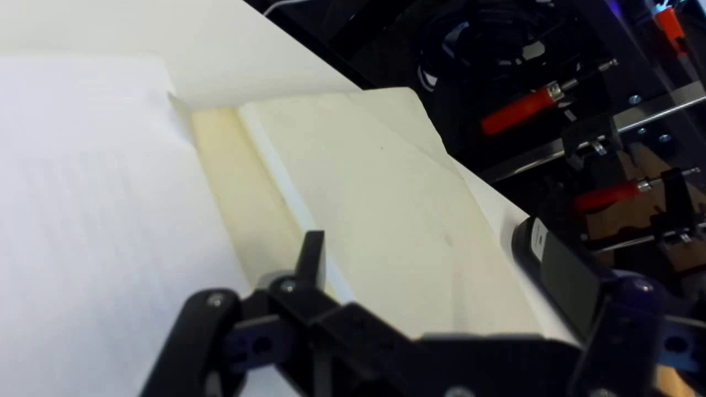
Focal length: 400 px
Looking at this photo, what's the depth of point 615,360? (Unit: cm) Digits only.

7.8

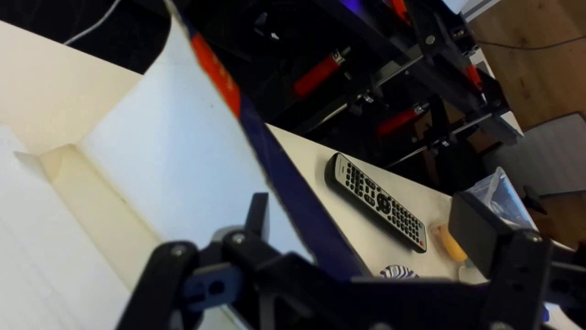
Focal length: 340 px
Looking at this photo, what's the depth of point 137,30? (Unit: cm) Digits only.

124.2

